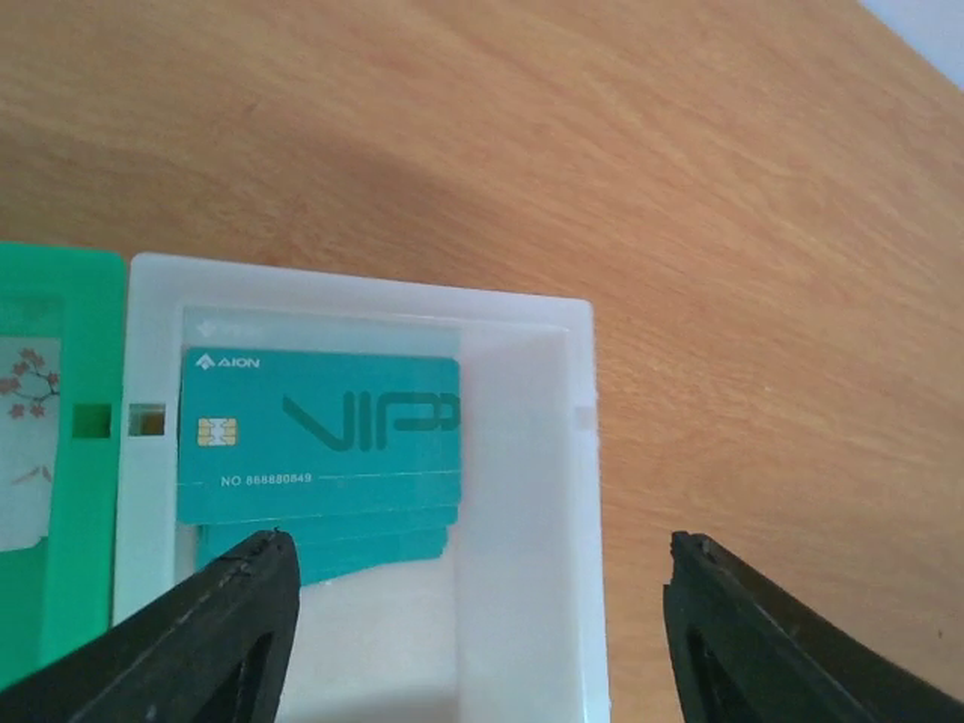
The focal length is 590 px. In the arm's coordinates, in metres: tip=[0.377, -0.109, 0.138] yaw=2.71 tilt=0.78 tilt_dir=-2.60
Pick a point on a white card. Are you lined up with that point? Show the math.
White card: pixel (27, 360)
Where the gripper would land if it went straight down: (316, 508)
Error right in the image ~ -0.082 m
Error up in the image ~ 0.042 m
Image right, in the arm's axes = (cos(yaw), sin(yaw)) = (cos(2.71), sin(2.71)) = (-0.908, 0.418)
Image up, in the arm's axes = (-sin(yaw), cos(yaw)) = (-0.418, -0.908)
Move = error right * image right + error up * image up = -0.082 * (-0.908, 0.418) + 0.042 * (-0.418, -0.908) = (0.057, -0.072) m
Target = tip + move = (0.377, -0.109) + (0.057, -0.072) = (0.434, -0.181) m
Length of the move = sqrt(0.057**2 + (-0.072)**2) = 0.092 m
Lined up (within 0.02 m)? 0.092 >= 0.02, so no
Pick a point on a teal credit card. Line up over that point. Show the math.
Teal credit card: pixel (289, 433)
Where the gripper would land if it went straight down: (316, 508)
Error right in the image ~ -0.010 m
Error up in the image ~ 0.024 m
Image right, in the arm's axes = (cos(yaw), sin(yaw)) = (cos(2.71), sin(2.71)) = (-0.908, 0.418)
Image up, in the arm's axes = (-sin(yaw), cos(yaw)) = (-0.418, -0.908)
Move = error right * image right + error up * image up = -0.010 * (-0.908, 0.418) + 0.024 * (-0.418, -0.908) = (-0.001, -0.026) m
Target = tip + move = (0.377, -0.109) + (-0.001, -0.026) = (0.376, -0.135) m
Length of the move = sqrt((-0.001)**2 + (-0.026)**2) = 0.026 m
Lined up already (within 0.02 m)? 0.026 >= 0.02, so no
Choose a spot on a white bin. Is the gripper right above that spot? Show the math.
White bin: pixel (487, 633)
Where the gripper would land if it went straight down: (316, 508)
Error right in the image ~ 0.060 m
Error up in the image ~ -0.044 m
Image right, in the arm's axes = (cos(yaw), sin(yaw)) = (cos(2.71), sin(2.71)) = (-0.908, 0.418)
Image up, in the arm's axes = (-sin(yaw), cos(yaw)) = (-0.418, -0.908)
Move = error right * image right + error up * image up = 0.060 * (-0.908, 0.418) + (-0.044) * (-0.418, -0.908) = (-0.036, 0.065) m
Target = tip + move = (0.377, -0.109) + (-0.036, 0.065) = (0.341, -0.044) m
Length of the move = sqrt((-0.036)**2 + 0.065**2) = 0.074 m
Lined up (within 0.02 m)? 0.074 >= 0.02, so no
